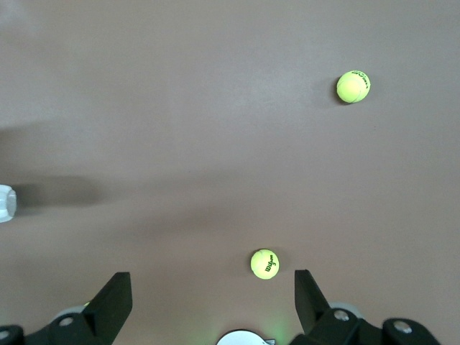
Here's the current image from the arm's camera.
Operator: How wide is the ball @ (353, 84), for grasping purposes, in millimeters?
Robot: 64 mm
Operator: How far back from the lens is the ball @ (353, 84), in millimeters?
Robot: 578 mm
